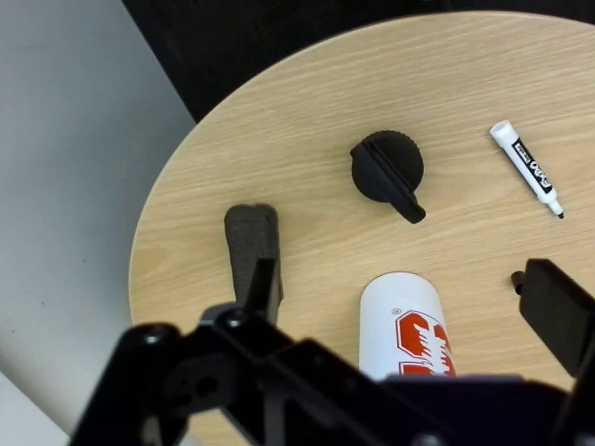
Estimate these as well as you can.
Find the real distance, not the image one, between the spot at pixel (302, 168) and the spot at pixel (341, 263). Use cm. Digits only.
12

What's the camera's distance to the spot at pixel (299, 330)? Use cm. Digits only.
56

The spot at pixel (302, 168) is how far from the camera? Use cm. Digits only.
46

